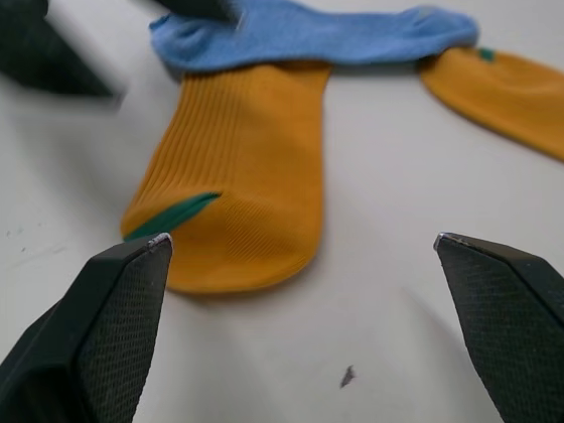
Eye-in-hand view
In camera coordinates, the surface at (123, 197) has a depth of 17 centimeters.
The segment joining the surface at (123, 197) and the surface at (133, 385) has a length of 11 centimeters.
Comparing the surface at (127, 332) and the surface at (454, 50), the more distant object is the surface at (454, 50).
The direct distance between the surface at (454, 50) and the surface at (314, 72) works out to 9 centimeters.
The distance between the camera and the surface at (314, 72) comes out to 23 centimeters.
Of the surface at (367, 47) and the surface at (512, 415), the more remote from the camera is the surface at (367, 47).
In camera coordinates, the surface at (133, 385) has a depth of 8 centimeters.
